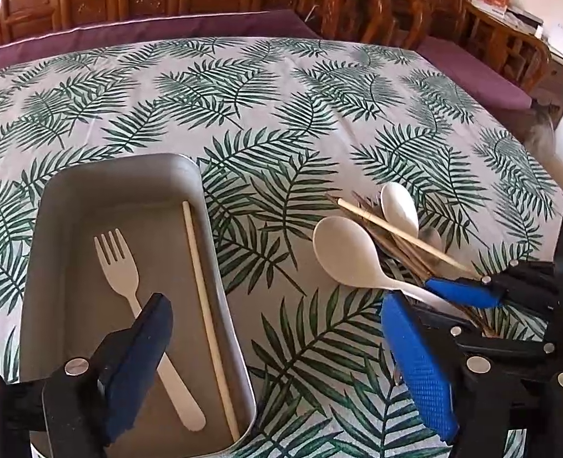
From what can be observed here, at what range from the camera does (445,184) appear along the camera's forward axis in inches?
14.04

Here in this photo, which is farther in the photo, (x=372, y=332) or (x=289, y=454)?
(x=372, y=332)

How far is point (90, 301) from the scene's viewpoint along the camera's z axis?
0.211m

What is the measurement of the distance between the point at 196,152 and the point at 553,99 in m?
1.721

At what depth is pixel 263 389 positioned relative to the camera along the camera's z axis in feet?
0.643

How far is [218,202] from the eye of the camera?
0.291 metres

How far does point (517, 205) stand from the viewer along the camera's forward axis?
355 millimetres

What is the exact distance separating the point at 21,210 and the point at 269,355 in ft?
0.826

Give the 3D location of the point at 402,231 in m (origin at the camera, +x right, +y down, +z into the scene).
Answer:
(0.101, 0.003, 0.271)

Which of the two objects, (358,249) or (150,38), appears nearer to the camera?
(358,249)

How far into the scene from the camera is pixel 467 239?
305mm

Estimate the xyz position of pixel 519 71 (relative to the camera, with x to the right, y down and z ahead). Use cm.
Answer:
(95.8, -60.9, 100.9)

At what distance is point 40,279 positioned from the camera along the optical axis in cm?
17.3

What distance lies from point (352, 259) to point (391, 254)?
0.131ft

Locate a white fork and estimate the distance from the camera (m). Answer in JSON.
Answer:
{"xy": [122, 269], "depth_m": 0.223}

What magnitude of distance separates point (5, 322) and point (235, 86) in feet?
1.263

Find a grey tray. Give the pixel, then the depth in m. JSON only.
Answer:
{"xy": [56, 219], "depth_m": 0.210}

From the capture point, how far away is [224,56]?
0.496 meters

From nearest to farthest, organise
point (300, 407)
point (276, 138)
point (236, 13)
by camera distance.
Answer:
1. point (300, 407)
2. point (276, 138)
3. point (236, 13)
